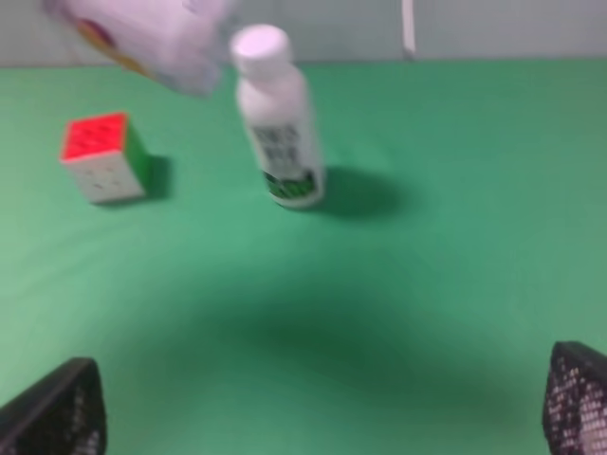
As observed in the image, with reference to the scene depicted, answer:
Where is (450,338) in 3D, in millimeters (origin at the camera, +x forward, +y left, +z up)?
(401, -104, -75)

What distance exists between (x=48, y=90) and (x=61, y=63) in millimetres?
44

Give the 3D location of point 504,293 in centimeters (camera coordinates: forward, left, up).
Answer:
(41.8, -14.7, -4.5)

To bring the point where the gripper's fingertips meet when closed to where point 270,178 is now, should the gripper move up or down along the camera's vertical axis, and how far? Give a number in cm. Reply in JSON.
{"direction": "up", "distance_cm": 7.4}

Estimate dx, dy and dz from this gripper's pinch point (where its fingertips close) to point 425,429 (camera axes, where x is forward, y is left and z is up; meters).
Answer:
(0.244, -0.074, -0.095)

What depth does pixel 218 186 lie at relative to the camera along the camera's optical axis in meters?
0.54

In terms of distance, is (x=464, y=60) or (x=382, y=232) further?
(x=464, y=60)

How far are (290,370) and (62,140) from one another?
1.262ft

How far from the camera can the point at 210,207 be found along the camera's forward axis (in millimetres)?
521

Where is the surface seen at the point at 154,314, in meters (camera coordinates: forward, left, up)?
(0.453, 0.116, -0.066)

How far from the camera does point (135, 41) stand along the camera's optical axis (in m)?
0.22

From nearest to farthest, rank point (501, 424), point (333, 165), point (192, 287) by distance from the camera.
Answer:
1. point (501, 424)
2. point (192, 287)
3. point (333, 165)

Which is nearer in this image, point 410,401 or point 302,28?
point 410,401

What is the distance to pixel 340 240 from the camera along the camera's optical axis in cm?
47.3

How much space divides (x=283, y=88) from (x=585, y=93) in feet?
1.03

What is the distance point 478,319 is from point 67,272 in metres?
0.34

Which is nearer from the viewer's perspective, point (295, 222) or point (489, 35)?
point (295, 222)

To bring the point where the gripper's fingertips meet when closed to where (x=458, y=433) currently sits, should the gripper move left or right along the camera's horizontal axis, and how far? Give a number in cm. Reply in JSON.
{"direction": "right", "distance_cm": 9.3}

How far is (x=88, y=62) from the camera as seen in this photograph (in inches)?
27.65

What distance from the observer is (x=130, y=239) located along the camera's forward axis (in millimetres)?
510

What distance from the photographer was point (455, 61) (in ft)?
1.98

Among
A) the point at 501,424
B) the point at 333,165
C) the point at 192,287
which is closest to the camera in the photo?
the point at 501,424

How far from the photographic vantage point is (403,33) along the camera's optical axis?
22.74 inches

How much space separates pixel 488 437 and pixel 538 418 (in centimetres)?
3.3

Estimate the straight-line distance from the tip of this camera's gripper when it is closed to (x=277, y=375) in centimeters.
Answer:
29.3

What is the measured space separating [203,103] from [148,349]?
297 mm

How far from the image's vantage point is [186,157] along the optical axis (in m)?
0.57
